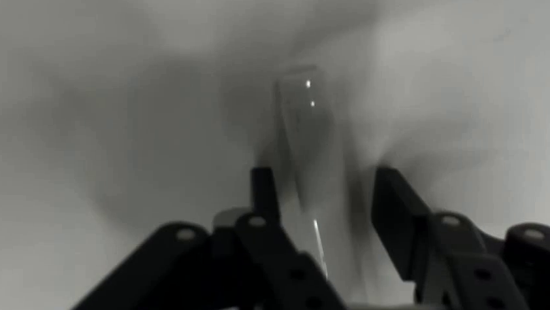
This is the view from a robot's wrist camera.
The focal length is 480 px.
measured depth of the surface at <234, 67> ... 161 millimeters
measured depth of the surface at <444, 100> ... 170 millimeters
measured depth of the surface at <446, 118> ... 171 millimeters
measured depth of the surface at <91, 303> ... 93 millimeters
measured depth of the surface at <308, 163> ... 166 millimeters
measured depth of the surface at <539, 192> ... 182 millimeters
